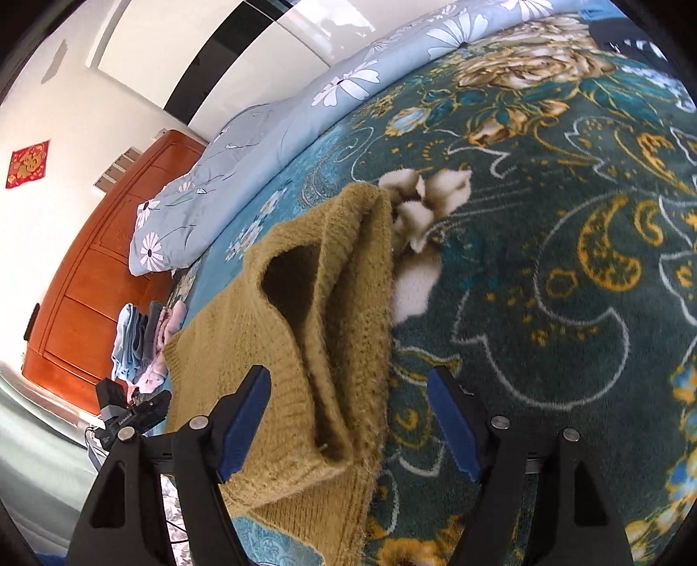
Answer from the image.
How far away from the viewer does the surface at x=430, y=354 sit? It's roughly 13.4 centimetres from the lens.
How far away from the viewer does the surface at x=169, y=323 sit? It's roughly 59.3 centimetres from the lens.
How far away from the viewer does the surface at x=444, y=470 sit? It's roughly 10.1 centimetres from the lens.
How far away from the viewer does the surface at x=238, y=152 sit? It's roughly 100.5 centimetres from the lens.
How far away from the viewer does the surface at x=419, y=229 sit? It's roughly 18.3 centimetres from the lens.
How far away from the viewer does the surface at x=227, y=419 sit? It's roughly 7.6 centimetres from the lens.
Give the depth of the surface at x=461, y=443 relative to the camera. 7.1 centimetres.
